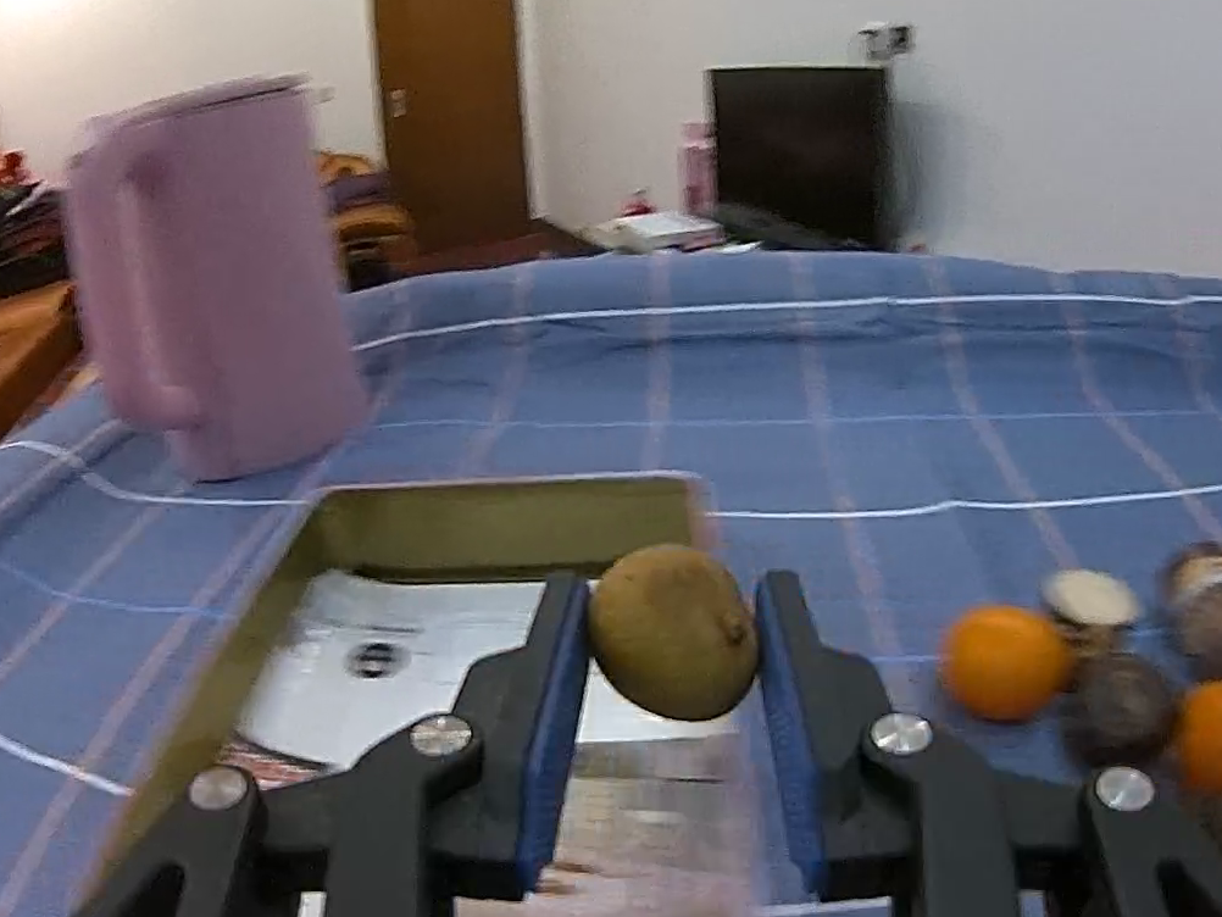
[request] To get the round orange fruit at pixel (1006,659) sliding toward the brownish-green fruit at pixel (675,637), which side of it do I hit, right or left, camera view?
[reply] right
[request] If a sheet slid horizontally across the camera's lens and covered the brownish-green fruit at pixel (675,637) before the round orange fruit at pixel (1006,659), which side did it come in from, left or right?
[reply] left
[request] For someone facing the lens head-on, which arm, left or right, would have to reach across their body to touch the blue checked cloth at pixel (925,438)?
[reply] right
[request] If a background remover erased everything farther away than the nearer of the brownish-green fruit at pixel (675,637) and the round orange fruit at pixel (1006,659), would the brownish-green fruit at pixel (675,637) be erased?
[reply] no
